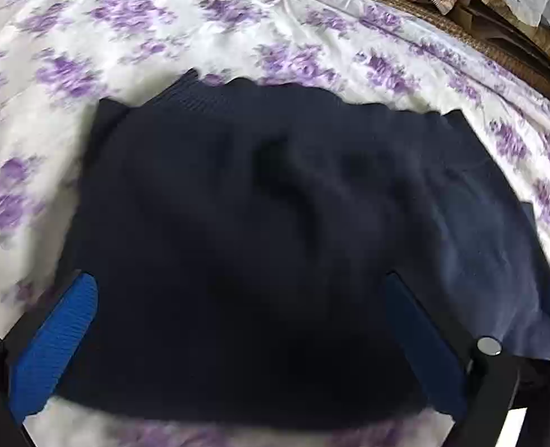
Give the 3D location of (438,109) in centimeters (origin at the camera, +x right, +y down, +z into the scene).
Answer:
(16.2, -10.4, 29.6)

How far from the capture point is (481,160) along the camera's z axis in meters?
0.263

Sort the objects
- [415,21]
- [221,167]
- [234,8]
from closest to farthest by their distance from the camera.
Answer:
[221,167] < [234,8] < [415,21]

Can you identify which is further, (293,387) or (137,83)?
(137,83)

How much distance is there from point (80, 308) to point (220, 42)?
0.811 feet

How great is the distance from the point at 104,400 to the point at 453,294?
201mm

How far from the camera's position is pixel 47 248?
5.83 inches

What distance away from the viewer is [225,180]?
0.626 feet

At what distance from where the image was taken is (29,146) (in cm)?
16.1

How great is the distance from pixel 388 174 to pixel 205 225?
0.130 metres

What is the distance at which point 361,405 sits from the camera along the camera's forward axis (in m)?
0.151

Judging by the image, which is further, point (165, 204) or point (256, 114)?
point (256, 114)

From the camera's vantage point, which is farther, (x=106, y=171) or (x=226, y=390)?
(x=106, y=171)

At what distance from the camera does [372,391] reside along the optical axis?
0.509 ft

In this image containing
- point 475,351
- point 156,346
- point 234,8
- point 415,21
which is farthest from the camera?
point 415,21

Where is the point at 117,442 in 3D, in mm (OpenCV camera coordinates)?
(-63, 97, 114)

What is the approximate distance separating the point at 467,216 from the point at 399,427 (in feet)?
0.521

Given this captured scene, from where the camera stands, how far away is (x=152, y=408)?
12.4 cm

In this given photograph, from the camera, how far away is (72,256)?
0.461ft

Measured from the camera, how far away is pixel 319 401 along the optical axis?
0.147m

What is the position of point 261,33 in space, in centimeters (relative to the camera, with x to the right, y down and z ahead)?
(-0.9, -16.7, 27.3)

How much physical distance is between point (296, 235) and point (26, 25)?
27.1 cm

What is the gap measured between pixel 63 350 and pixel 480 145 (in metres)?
0.326
